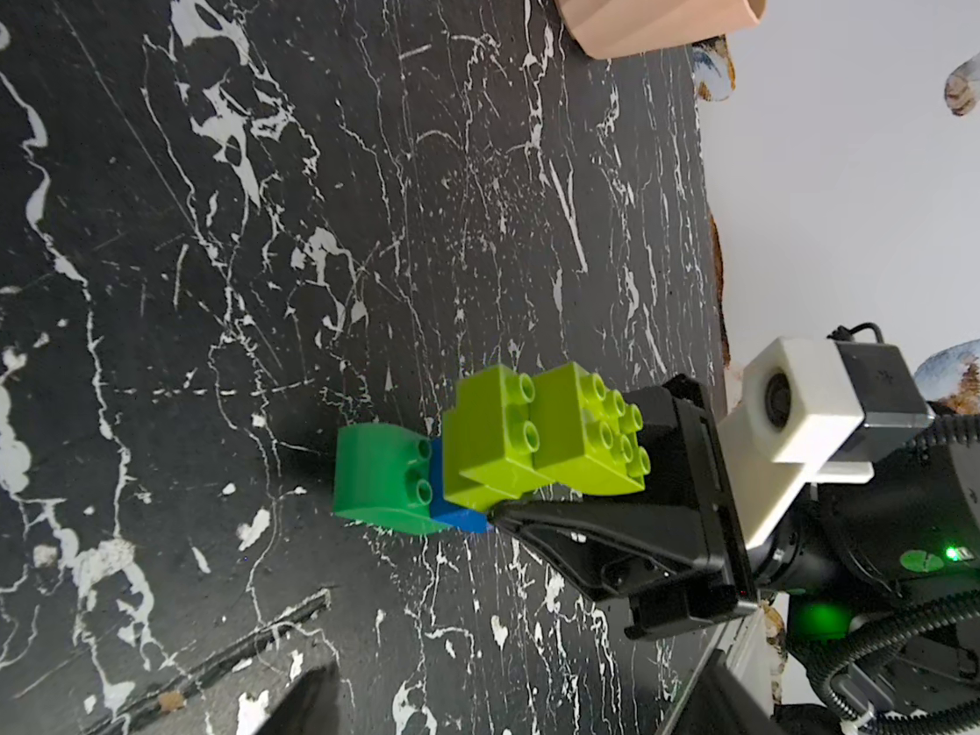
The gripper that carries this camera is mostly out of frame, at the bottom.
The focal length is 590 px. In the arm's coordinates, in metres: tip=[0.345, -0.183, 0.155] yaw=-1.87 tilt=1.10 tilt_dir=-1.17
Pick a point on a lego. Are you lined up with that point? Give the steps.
Lego: pixel (582, 417)
Going straight down, the gripper lands at: (117, 593)
Gap right in the image: about 0.093 m
Gap up in the image: about 0.050 m
Image right, in the arm's axes = (cos(yaw), sin(yaw)) = (cos(-1.87), sin(-1.87)) = (-0.295, -0.956)
Image up, in the arm's axes = (-sin(yaw), cos(yaw)) = (0.956, -0.295)
Move = gap right * image right + gap up * image up = 0.093 * (-0.295, -0.956) + 0.050 * (0.956, -0.295) = (0.020, -0.104) m
Target = tip + move = (0.345, -0.183) + (0.020, -0.104) = (0.365, -0.287) m
Distance to move = sqrt(0.020^2 + (-0.104)^2) = 0.106 m
Lined up (within 0.02 m)? 0.106 >= 0.02, so no
